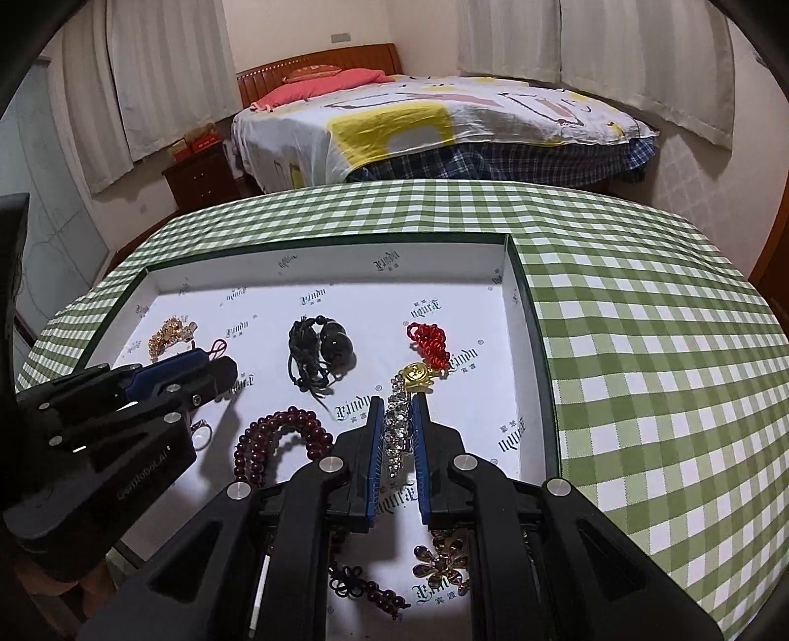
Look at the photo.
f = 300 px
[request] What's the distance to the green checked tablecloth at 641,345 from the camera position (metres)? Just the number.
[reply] 0.14
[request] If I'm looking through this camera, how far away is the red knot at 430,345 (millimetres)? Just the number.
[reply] 149
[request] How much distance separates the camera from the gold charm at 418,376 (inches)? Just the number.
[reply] 6
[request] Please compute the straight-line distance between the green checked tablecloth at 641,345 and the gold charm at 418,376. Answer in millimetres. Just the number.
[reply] 143
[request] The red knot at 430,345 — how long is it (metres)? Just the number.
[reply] 0.03
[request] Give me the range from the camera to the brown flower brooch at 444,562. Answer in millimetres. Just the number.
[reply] 89
